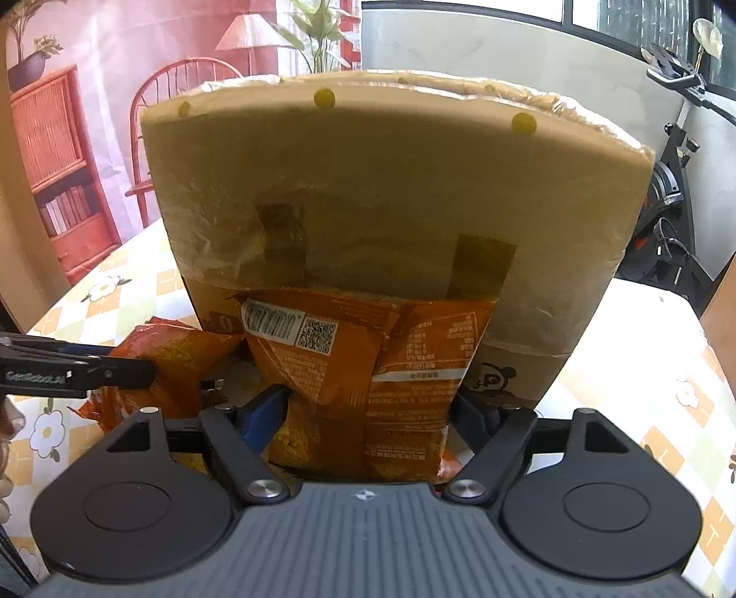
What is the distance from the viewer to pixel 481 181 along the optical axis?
0.137m

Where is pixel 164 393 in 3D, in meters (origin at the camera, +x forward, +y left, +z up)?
(0.195, 0.133, -0.058)

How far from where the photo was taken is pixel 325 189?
0.164 m

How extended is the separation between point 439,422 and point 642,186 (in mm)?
140

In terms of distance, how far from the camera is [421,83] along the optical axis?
272 mm

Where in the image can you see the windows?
(644,23)

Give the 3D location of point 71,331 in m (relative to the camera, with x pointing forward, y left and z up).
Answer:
(0.314, 0.368, -0.033)

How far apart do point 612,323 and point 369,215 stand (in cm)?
33.8

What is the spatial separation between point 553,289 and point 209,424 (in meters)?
0.165

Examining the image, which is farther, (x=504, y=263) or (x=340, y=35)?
(x=340, y=35)

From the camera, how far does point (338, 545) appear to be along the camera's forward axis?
0.043 m

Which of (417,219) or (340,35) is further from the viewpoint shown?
(340,35)

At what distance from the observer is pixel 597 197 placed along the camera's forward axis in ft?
0.399

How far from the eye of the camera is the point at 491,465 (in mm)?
63

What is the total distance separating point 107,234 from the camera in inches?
31.01

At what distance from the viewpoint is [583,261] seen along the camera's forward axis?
0.144 meters

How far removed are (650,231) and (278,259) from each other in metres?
1.327

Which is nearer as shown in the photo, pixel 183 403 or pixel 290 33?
pixel 183 403
